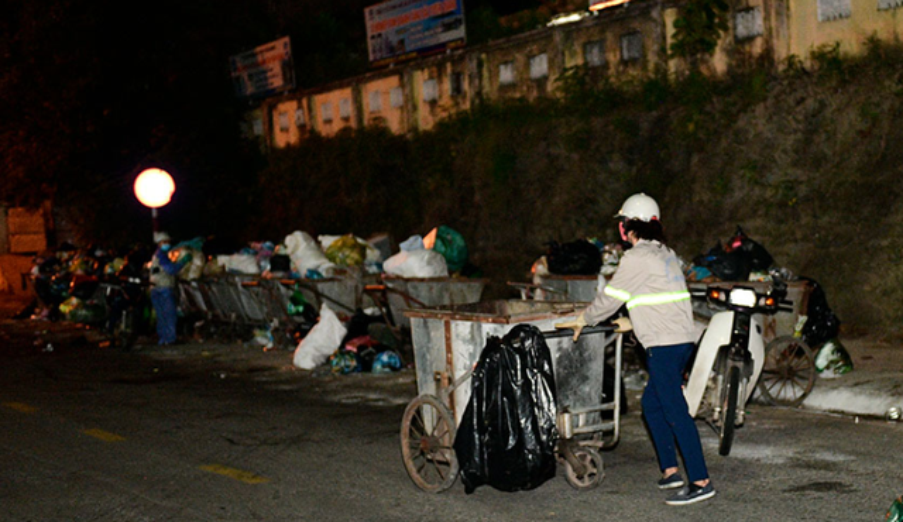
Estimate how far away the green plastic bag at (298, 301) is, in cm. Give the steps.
Endpoints: (297, 287), (294, 315)
Real size ≈ 37.4 cm
Size in pixels = √((297 − 294)² + (315 − 287)²) = 28 px
Focal length ≈ 1020 px
Distance from the camera = focal length × real size / size in pixels = 1020 × 37.4 / 28 = 1362.4 cm
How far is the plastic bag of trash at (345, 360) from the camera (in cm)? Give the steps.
Endpoints: (328, 363), (360, 363)
Real size ≈ 36.4 cm
Size in pixels = 360 − 328 = 32 px
Distance from the camera = focal length × real size / size in pixels = 1020 × 36.4 / 32 = 1160.2 cm
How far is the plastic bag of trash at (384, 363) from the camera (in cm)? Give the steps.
Endpoints: (371, 363), (402, 363)
Real size ≈ 34.5 cm
Size in pixels = 402 − 371 = 31 px
Distance from the camera = focal length × real size / size in pixels = 1020 × 34.5 / 31 = 1135.2 cm
